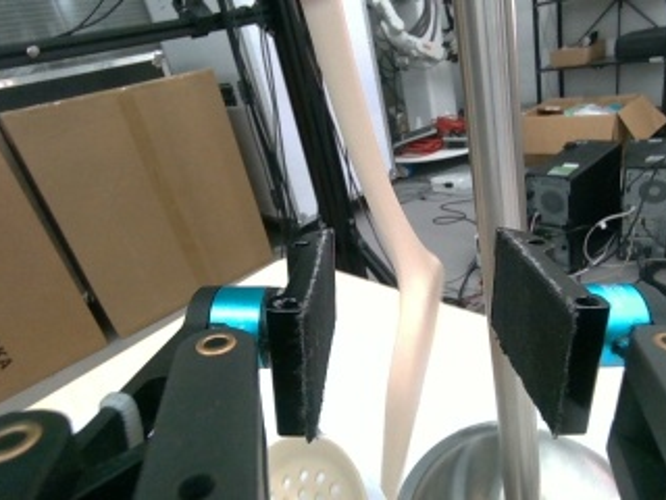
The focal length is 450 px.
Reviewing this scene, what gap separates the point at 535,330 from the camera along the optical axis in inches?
3.30

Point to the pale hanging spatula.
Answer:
(406, 282)

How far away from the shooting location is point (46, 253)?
5.359ft

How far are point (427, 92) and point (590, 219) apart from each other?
160.2 centimetres

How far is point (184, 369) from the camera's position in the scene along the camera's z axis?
65 millimetres

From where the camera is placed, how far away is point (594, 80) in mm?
2528

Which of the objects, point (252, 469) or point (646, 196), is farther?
point (646, 196)

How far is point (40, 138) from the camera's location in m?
1.565

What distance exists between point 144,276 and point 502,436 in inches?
72.17

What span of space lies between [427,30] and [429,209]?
106.6 cm

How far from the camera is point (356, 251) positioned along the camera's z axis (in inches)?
57.23

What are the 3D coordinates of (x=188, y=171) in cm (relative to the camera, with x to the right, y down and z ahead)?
(-57.7, -31.5, 186.5)

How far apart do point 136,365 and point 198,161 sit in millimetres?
1502

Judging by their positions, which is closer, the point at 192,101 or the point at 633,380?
the point at 633,380

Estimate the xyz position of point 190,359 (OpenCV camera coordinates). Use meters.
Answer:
(-0.020, 0.016, 0.067)

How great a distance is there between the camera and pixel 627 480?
67 millimetres

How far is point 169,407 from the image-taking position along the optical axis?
0.058 meters
